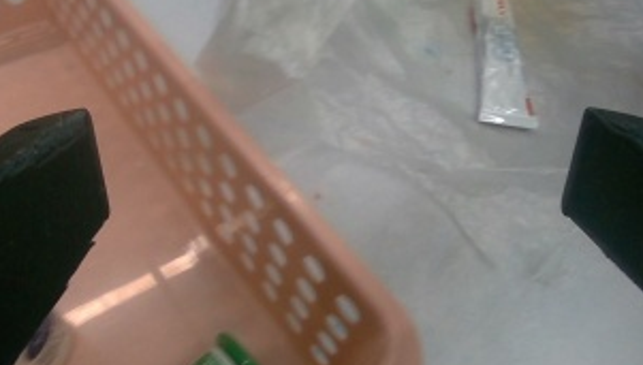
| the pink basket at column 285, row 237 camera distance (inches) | 5.7 |
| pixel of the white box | white box not visible |
